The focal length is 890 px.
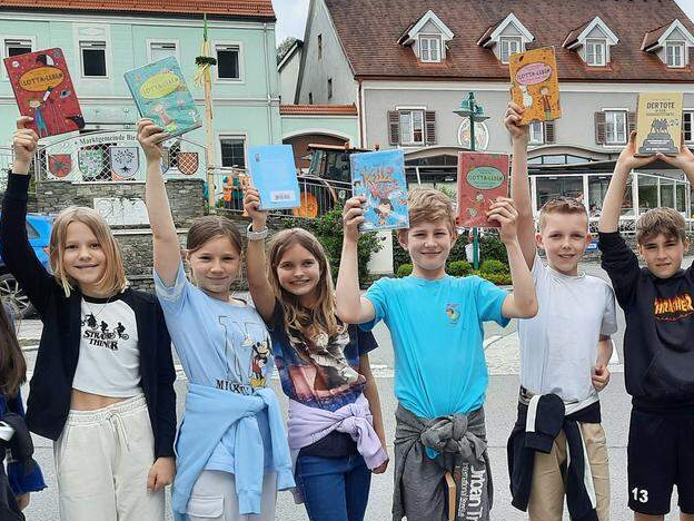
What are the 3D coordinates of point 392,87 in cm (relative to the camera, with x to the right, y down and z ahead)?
(185, -692, 3588)

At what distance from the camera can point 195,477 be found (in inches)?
137

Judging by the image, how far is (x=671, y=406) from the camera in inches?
139

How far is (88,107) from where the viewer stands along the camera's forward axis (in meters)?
32.9

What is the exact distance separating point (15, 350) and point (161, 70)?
1318 millimetres

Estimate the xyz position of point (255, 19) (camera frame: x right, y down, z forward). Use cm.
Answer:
(-333, -894, 3409)

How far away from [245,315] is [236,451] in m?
0.57

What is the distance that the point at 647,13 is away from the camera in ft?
135

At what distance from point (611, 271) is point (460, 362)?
31.4 inches

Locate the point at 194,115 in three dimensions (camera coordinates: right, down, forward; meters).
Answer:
(-0.65, -0.63, 3.99)

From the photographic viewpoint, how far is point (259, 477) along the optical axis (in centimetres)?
347

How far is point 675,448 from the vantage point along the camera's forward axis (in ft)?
11.6

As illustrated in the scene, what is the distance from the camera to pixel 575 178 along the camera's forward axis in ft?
118

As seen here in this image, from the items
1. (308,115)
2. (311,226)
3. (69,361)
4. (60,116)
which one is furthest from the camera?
(308,115)

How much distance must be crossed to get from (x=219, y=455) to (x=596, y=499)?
1.56 metres

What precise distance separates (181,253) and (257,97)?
3096cm

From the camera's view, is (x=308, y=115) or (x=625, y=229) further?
(x=308, y=115)

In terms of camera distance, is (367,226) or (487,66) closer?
(367,226)

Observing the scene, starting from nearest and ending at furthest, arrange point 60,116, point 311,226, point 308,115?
point 60,116 < point 311,226 < point 308,115

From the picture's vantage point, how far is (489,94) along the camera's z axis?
3702cm

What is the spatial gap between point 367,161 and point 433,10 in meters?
36.7

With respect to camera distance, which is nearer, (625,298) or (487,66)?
(625,298)

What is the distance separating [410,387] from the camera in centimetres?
363
